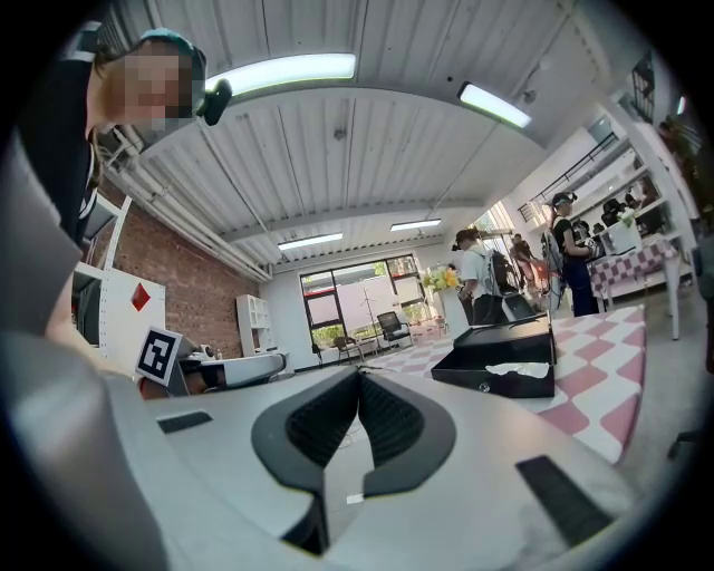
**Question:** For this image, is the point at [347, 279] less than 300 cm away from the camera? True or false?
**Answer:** false

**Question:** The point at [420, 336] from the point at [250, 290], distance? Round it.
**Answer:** Somewhere around 445 cm.

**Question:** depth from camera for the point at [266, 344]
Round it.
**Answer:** The camera is 340 cm from the point at [266, 344].

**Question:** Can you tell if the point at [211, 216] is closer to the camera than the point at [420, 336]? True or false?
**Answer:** true

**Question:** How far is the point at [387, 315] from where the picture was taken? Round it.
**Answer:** The depth is 408 cm.

